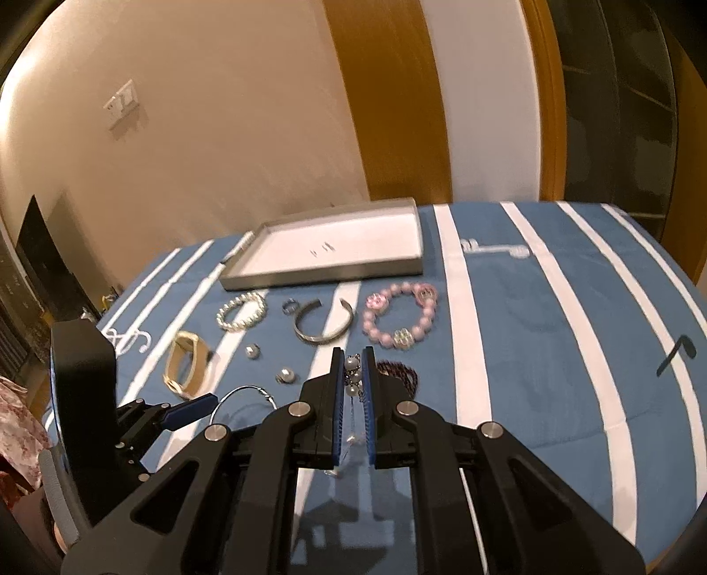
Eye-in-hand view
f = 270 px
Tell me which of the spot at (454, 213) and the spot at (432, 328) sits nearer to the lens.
spot at (432, 328)
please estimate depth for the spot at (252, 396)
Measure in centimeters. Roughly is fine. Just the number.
24
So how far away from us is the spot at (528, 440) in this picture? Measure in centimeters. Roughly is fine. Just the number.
15
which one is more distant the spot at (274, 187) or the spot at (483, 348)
spot at (274, 187)
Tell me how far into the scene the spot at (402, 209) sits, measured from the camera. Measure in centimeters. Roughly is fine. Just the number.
46
